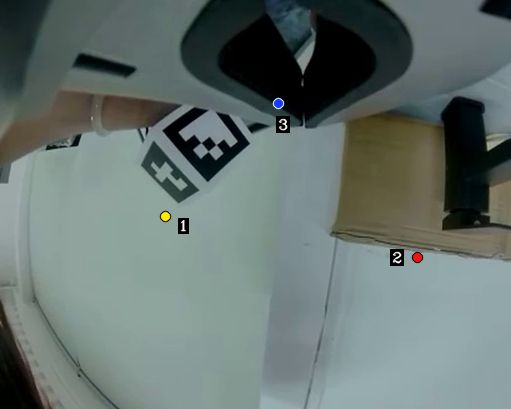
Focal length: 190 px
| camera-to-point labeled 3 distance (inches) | 3 |
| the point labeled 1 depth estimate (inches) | 30 |
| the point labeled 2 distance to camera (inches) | 9 |
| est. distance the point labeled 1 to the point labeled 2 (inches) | 32 |
